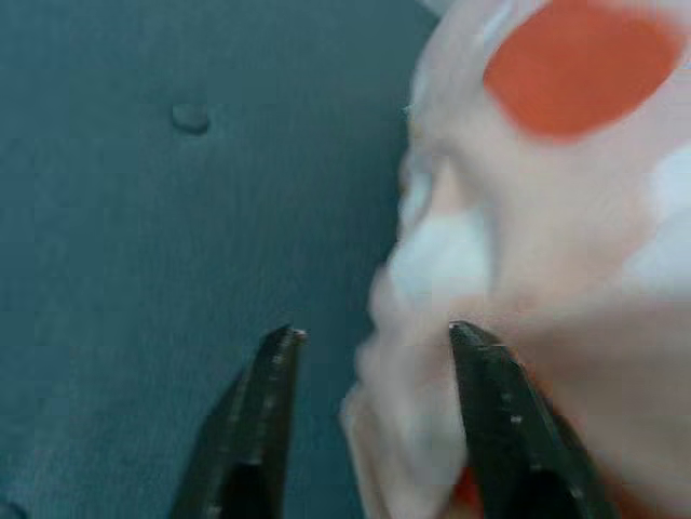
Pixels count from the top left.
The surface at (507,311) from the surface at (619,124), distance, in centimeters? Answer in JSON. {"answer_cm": 5.4}
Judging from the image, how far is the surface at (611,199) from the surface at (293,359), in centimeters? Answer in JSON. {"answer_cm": 8.2}
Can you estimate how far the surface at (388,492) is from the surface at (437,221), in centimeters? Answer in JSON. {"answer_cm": 7.9}
